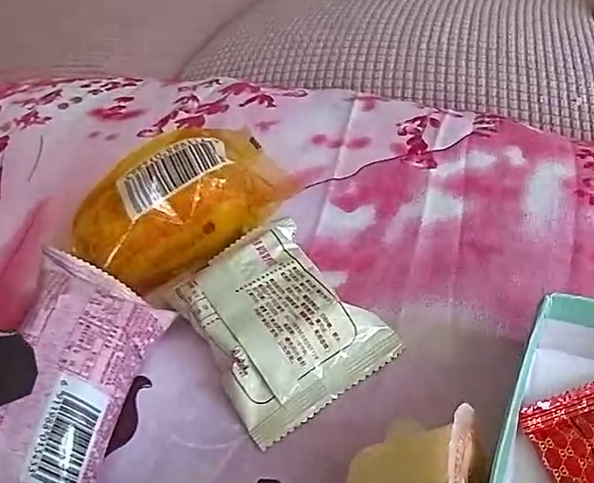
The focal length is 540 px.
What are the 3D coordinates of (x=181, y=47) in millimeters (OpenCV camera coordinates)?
(-115, -186, 487)

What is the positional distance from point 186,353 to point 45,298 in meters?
0.059

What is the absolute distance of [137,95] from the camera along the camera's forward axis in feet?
1.199

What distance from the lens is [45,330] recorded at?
17.4 cm

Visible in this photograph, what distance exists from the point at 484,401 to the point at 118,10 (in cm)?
57.8

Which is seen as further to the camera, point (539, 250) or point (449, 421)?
point (539, 250)

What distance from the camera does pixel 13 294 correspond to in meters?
0.242

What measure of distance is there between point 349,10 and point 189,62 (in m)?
0.147

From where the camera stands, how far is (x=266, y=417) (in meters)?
0.177

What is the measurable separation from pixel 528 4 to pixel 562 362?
1.093 feet

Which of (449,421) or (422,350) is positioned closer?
(449,421)

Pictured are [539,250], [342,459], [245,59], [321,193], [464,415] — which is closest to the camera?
[464,415]

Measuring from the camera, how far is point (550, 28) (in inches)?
13.89

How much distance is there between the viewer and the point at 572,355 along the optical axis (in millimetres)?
173

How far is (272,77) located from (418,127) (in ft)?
0.450

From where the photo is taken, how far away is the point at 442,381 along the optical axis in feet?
0.590

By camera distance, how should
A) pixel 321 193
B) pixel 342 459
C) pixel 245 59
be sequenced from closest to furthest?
pixel 342 459, pixel 321 193, pixel 245 59

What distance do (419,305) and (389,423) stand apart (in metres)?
0.051

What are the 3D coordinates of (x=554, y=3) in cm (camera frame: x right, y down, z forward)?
(19.6, -20.8, 38.1)

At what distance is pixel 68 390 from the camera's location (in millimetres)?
165

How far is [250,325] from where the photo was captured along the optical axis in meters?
0.190

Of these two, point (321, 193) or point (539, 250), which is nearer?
point (539, 250)

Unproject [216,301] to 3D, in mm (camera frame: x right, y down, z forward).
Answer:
(-30, 22, 201)
